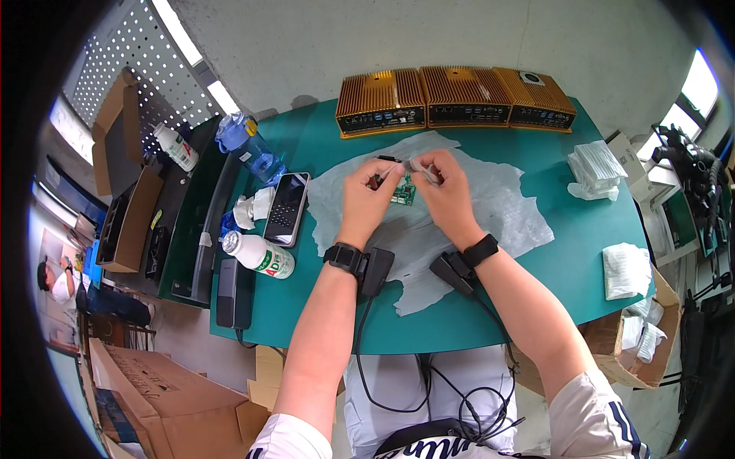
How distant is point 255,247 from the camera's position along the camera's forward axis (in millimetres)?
287

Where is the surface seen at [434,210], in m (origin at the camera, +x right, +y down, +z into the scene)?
(0.060, -0.038, 0.317)

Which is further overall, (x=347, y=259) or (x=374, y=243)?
(x=374, y=243)

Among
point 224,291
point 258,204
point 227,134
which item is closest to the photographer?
point 227,134

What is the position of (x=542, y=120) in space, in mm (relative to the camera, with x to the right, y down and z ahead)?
(348, -270, 405)

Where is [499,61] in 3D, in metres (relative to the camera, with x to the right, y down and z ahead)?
(0.274, -0.444, 0.415)

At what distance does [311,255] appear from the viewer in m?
0.384

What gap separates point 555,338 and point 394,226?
30.4 centimetres

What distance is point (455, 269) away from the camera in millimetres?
310

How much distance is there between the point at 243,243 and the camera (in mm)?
266

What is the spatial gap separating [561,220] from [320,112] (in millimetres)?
601

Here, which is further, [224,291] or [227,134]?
[224,291]

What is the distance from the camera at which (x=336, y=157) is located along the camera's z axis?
0.457 m

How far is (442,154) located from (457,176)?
0.146 feet

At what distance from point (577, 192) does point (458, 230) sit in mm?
278

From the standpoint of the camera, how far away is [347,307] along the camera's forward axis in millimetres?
313

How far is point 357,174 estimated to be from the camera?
0.324 meters

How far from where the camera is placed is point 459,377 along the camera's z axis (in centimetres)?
45.6

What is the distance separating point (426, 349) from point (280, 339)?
250 mm

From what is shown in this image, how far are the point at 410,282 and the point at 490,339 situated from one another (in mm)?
151

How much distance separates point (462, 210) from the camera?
307 millimetres

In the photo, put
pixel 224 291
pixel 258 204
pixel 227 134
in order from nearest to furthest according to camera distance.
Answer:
pixel 227 134 < pixel 224 291 < pixel 258 204
